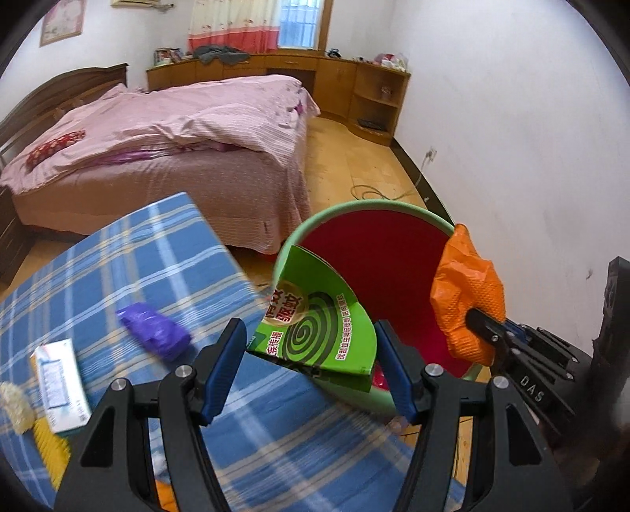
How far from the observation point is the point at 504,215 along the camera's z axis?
31.01 inches

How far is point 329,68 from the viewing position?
6.822 ft

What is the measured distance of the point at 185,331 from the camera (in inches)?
6.63

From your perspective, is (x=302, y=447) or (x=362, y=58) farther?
(x=362, y=58)

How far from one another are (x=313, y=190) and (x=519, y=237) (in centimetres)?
113.1

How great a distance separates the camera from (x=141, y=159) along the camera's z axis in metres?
0.625

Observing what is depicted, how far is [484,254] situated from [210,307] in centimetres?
113.7

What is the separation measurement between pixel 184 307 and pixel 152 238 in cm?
12.0

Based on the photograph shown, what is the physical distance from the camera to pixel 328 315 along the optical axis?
0.117 metres

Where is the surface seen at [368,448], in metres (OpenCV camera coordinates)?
(0.042, 0.138, 0.135)

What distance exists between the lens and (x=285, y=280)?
0.124 m

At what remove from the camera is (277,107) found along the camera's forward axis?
87.9cm

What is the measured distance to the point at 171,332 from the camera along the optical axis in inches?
6.23

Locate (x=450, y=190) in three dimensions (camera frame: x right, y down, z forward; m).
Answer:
(0.798, -0.400, 1.191)

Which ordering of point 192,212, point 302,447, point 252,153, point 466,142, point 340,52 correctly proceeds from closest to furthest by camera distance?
point 302,447, point 192,212, point 252,153, point 466,142, point 340,52

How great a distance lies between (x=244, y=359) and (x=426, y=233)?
0.262 m

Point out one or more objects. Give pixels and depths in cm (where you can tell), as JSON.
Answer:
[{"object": "yellow brush", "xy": [51, 445]}, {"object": "orange glove", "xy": [469, 299], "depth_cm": 17.1}, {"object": "purple crumpled wad", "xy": [158, 331], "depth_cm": 15.4}, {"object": "bin", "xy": [354, 206], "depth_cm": 28.7}, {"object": "blue plaid cloth", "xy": [118, 256], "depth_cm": 22.8}, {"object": "pink bed", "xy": [177, 130], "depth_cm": 60.0}]

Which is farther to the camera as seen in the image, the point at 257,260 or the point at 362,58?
the point at 362,58
